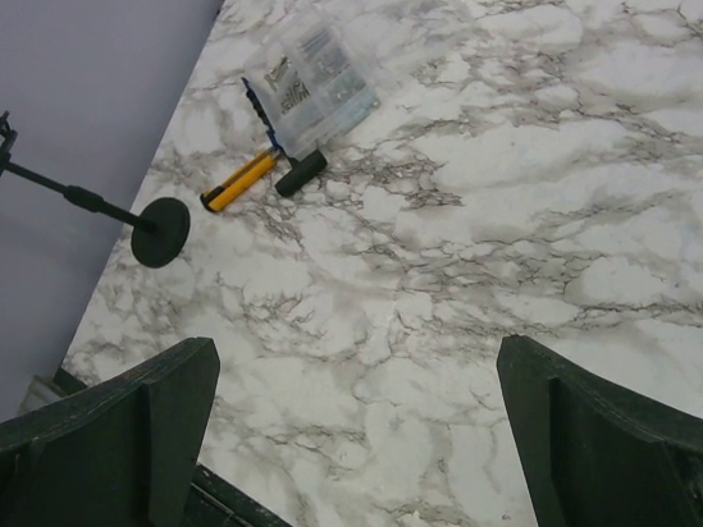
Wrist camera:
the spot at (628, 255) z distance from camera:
432 millimetres
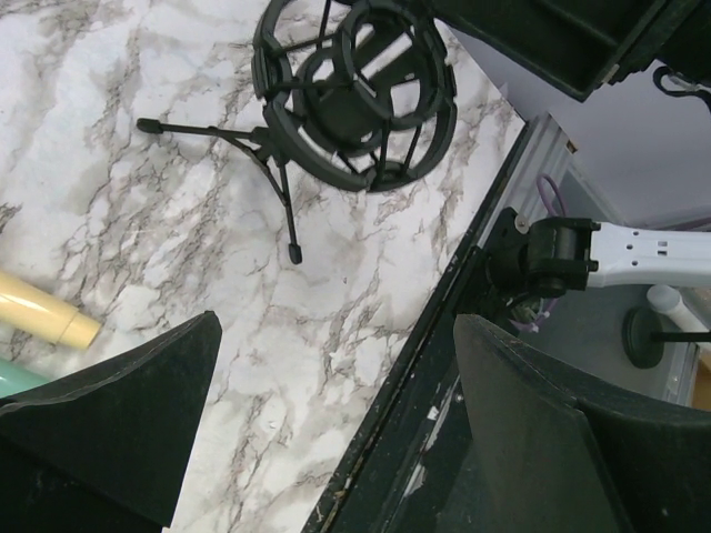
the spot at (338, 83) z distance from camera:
169 millimetres
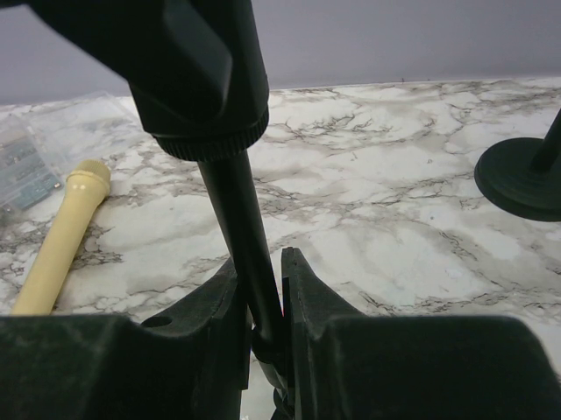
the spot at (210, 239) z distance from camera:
378 millimetres
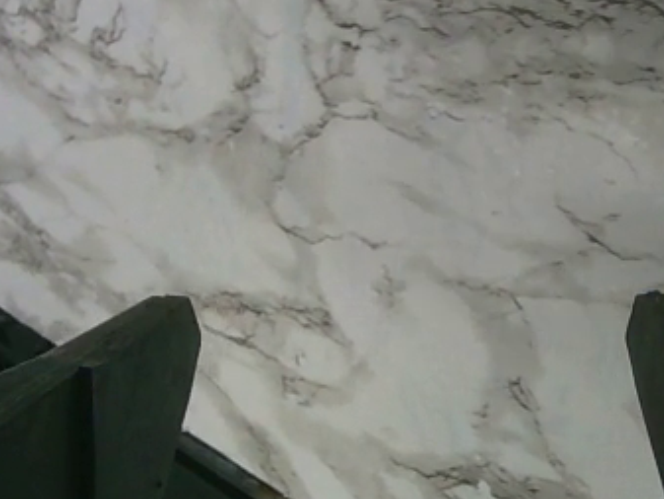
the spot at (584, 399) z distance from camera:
249 millimetres
